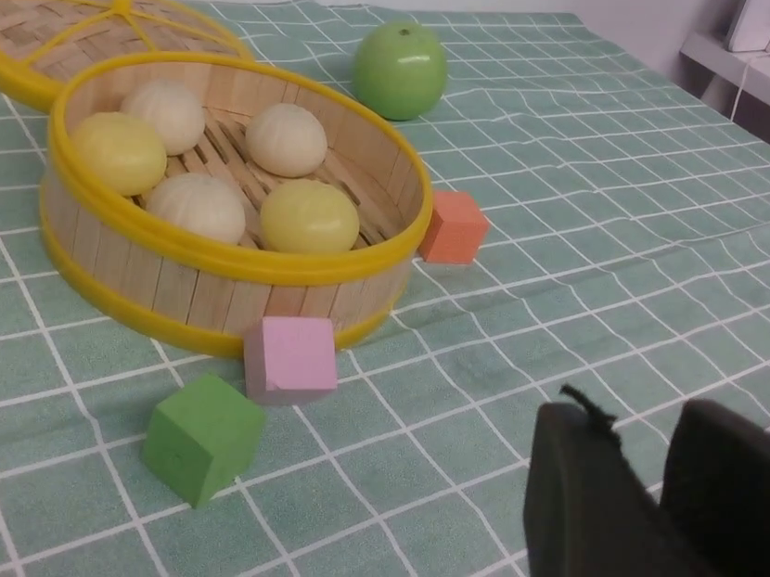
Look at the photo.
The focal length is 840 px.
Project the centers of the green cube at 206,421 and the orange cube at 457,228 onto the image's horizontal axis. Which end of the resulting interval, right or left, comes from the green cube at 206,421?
Left
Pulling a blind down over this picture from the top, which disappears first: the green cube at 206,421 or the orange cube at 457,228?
The orange cube
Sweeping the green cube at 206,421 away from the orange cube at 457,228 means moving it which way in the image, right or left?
Left
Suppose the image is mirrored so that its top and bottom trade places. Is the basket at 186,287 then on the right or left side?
Left
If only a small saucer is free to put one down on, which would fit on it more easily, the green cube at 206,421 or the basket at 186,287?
The green cube
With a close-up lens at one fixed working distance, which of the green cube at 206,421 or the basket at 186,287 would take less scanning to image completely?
The green cube
